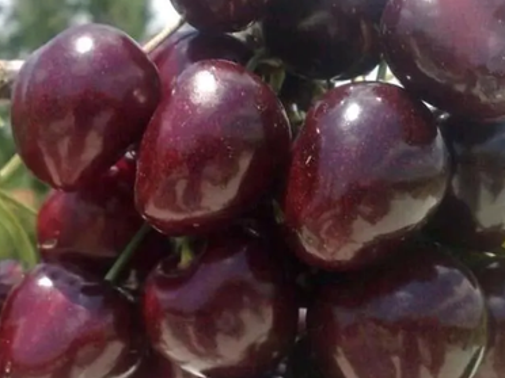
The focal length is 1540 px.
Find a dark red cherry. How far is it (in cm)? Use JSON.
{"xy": [363, 175], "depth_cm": 20.9}
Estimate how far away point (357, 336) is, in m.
0.216
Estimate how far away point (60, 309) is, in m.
0.232
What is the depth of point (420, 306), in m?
0.215
